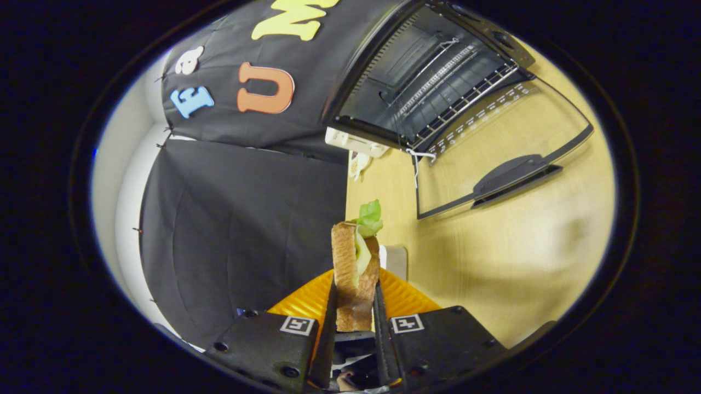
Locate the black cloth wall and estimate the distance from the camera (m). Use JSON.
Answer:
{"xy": [240, 218], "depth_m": 0.783}

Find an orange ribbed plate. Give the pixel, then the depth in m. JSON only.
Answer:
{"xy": [406, 297], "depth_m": 0.091}

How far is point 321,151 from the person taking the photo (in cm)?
92.7

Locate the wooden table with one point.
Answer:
(521, 256)

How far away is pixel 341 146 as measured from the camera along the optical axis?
1.363ft

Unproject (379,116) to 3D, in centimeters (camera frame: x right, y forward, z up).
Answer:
(3.8, 25.7, 16.2)

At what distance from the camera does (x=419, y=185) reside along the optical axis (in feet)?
1.06

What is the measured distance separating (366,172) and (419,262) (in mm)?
364

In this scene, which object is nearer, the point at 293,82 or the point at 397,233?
the point at 397,233

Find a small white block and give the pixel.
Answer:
[395, 259]

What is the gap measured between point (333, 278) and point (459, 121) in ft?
1.00

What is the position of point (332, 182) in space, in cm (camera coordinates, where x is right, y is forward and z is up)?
(-12.6, 97.1, 13.5)

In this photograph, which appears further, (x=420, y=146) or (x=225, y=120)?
(x=225, y=120)

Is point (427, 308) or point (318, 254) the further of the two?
point (318, 254)

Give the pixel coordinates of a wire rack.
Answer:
(465, 98)

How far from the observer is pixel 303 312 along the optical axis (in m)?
0.08

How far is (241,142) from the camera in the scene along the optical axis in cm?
84.1

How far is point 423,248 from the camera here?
0.29m

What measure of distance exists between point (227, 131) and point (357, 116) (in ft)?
3.18

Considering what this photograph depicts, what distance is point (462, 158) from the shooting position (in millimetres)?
230

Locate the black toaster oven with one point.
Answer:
(421, 77)

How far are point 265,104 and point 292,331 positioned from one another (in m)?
0.90

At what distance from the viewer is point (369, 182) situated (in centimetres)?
52.8
